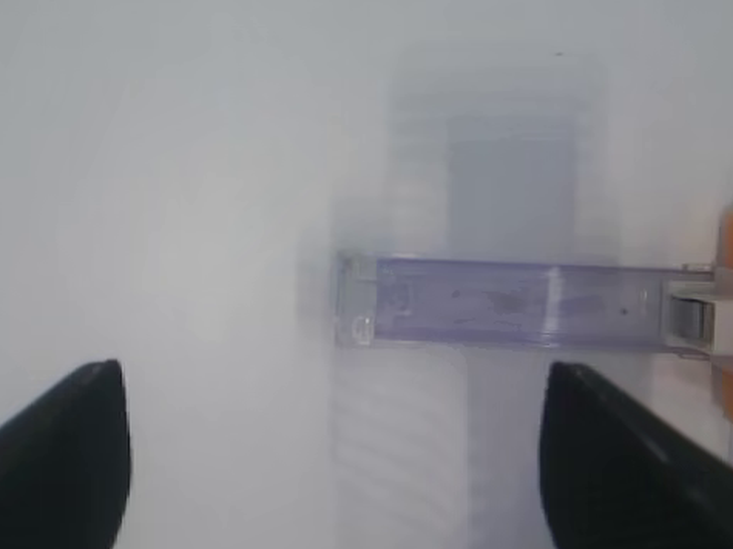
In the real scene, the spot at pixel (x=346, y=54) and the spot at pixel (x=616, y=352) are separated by 16.5 centimeters, point to point.
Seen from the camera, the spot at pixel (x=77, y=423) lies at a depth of 9.8 centimeters.
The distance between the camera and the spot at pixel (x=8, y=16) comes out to 30.3 centimeters.
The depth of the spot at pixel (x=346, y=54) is 30.6 centimeters.
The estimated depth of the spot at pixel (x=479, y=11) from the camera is 30.4 centimeters.
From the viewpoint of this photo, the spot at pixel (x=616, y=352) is 31.9 centimeters away.
